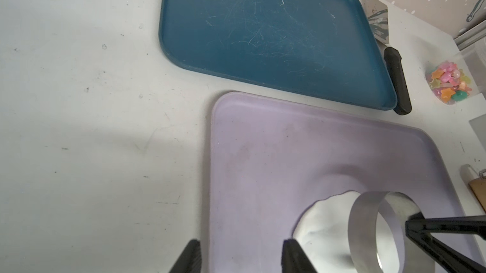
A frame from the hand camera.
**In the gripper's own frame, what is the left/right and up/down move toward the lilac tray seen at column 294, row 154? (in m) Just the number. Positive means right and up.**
0.059, -0.051

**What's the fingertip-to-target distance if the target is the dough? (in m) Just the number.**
0.158

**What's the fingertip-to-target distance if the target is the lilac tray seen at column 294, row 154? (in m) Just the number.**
0.164

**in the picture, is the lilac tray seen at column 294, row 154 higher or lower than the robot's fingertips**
higher

